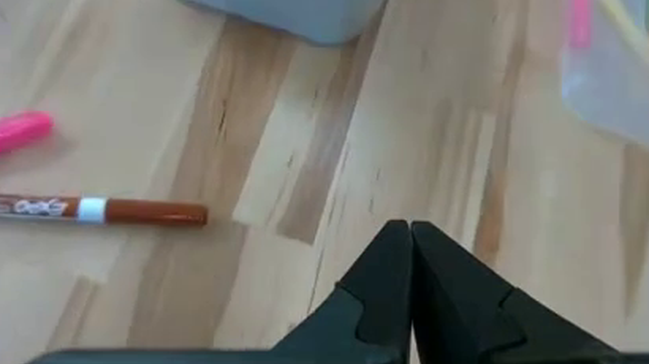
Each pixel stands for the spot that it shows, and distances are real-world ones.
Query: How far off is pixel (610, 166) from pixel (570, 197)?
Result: Approx. 4.0 cm
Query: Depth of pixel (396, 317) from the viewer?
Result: Approx. 6.6 cm
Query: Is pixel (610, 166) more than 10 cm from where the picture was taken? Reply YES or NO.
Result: YES
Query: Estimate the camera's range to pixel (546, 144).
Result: Approx. 31.3 cm
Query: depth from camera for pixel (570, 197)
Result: Approx. 30.6 cm
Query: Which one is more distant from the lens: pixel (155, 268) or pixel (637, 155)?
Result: Pixel (637, 155)
